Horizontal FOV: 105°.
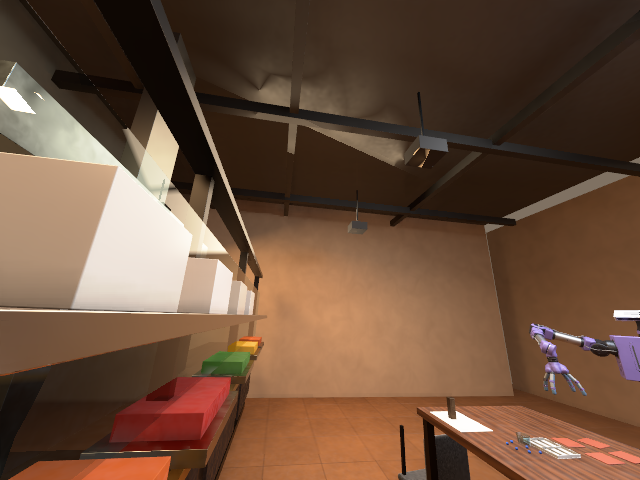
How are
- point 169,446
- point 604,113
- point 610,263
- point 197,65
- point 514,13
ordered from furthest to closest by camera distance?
1. point 610,263
2. point 604,113
3. point 197,65
4. point 514,13
5. point 169,446

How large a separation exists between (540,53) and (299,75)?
2.316 metres

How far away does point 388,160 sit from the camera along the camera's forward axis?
13.160 feet

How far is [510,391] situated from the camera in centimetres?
532.3

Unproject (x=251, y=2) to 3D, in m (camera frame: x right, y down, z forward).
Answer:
(-0.573, -1.986, 2.051)

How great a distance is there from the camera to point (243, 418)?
3613 mm

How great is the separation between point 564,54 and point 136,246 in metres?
3.735

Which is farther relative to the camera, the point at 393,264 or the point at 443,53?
the point at 393,264

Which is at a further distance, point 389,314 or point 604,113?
point 389,314

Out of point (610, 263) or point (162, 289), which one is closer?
point (162, 289)

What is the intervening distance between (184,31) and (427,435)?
13.375ft

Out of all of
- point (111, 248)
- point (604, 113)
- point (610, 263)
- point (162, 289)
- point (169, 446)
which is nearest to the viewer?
point (111, 248)

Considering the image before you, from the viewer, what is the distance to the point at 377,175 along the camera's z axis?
4.441 metres

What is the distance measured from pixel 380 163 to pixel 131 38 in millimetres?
3848

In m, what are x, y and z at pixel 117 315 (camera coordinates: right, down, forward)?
(-0.210, 0.078, 0.255)

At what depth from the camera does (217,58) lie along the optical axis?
8.246ft

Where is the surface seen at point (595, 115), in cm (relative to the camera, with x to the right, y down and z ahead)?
(337.7, -152.6, 300.7)

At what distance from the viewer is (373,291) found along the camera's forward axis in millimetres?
5479

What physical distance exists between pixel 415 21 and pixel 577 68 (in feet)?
5.199

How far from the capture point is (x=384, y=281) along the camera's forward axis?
5589mm

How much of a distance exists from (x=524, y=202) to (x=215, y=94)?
6.103 m

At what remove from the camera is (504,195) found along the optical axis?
4953 mm

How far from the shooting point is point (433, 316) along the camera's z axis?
18.160 feet
